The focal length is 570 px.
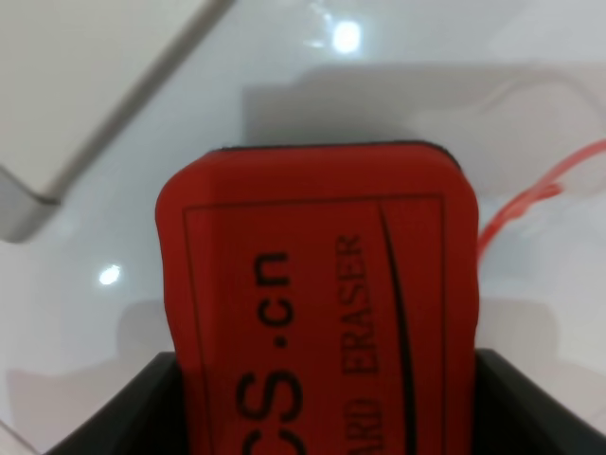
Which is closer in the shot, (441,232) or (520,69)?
(441,232)

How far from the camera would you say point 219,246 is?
3.66 inches

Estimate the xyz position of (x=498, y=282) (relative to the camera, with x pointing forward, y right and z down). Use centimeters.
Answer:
(14.0, 4.6, 1.2)

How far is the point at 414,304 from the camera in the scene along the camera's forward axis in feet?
0.308

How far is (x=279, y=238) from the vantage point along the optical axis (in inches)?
3.63

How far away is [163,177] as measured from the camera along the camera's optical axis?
135 mm

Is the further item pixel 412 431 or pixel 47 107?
pixel 47 107

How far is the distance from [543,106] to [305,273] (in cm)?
7.2

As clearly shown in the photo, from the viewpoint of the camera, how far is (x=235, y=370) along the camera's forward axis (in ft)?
0.317

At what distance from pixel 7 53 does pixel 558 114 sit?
0.121 metres

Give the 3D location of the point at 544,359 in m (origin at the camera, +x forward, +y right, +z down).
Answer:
(0.145, 0.059, 0.032)

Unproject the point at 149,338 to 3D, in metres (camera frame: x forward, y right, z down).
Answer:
(0.147, -0.040, 0.027)

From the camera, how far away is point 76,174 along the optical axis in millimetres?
134

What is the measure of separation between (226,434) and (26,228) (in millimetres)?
74

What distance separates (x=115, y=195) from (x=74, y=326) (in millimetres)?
37

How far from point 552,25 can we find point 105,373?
13.5 centimetres

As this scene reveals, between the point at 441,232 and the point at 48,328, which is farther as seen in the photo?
the point at 48,328

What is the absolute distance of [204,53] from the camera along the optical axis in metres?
0.127

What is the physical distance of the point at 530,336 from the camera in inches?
5.64

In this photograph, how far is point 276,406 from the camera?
3.83 inches

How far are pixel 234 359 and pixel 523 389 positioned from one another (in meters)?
0.046
